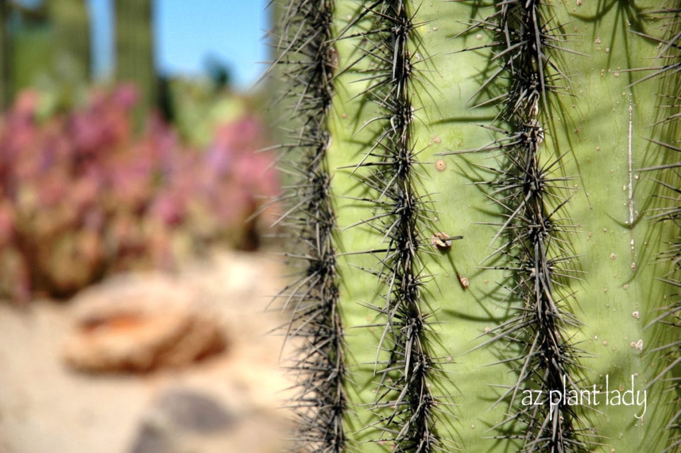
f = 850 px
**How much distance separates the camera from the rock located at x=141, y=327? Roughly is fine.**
~2.6 m

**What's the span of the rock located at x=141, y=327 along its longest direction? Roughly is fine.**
~0.5 m

